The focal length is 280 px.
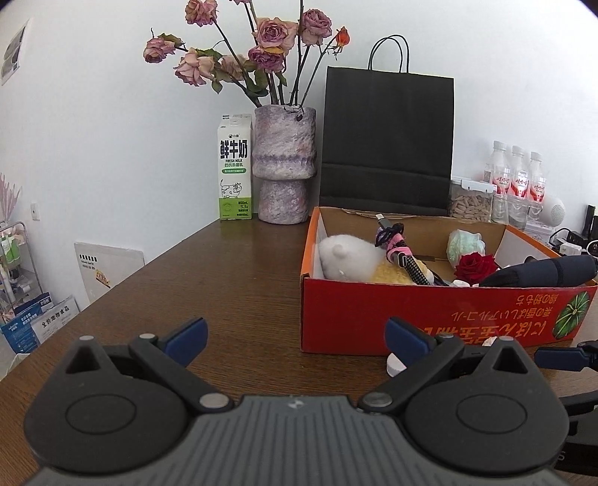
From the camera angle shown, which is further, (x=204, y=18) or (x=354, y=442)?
(x=204, y=18)

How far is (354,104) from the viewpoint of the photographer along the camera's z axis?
0.47 m

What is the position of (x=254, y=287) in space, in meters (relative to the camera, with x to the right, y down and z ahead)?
(-0.050, 0.044, 0.328)

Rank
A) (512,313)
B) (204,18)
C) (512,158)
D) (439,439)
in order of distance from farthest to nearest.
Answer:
(512,158), (204,18), (512,313), (439,439)

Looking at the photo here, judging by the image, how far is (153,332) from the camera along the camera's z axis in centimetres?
23.3

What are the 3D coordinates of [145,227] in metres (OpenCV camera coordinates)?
(-0.477, -0.071, 0.786)

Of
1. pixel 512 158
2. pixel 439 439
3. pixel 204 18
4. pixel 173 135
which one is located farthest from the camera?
pixel 173 135

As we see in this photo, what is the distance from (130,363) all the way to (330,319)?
0.488 feet

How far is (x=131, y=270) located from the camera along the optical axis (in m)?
0.86

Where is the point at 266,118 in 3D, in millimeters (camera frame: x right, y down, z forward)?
(-59, -255, 497)

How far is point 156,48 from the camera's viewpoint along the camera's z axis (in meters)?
0.40

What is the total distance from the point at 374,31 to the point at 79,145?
1.01m

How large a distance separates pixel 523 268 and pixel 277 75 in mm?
478

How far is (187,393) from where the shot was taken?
0.06 m

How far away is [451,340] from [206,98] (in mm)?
738

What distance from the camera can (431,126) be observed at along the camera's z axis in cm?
44.6

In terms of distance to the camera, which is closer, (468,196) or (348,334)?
(348,334)

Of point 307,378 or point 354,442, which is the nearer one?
point 354,442

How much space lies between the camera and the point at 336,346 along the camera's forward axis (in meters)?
0.21

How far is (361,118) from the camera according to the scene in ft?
1.57

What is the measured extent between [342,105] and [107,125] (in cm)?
74.8

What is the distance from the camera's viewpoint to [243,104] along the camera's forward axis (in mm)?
608

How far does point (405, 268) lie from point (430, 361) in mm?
171
